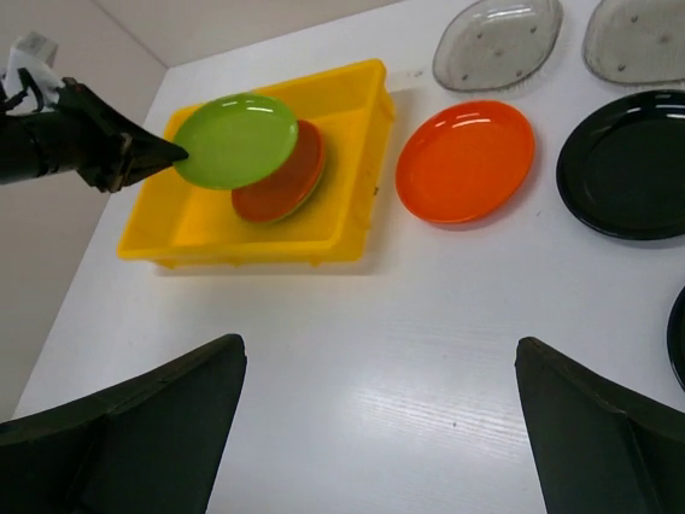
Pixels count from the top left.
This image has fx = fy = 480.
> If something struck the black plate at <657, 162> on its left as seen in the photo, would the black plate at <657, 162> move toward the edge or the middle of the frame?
the edge
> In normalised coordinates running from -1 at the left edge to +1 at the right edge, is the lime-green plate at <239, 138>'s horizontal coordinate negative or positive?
negative
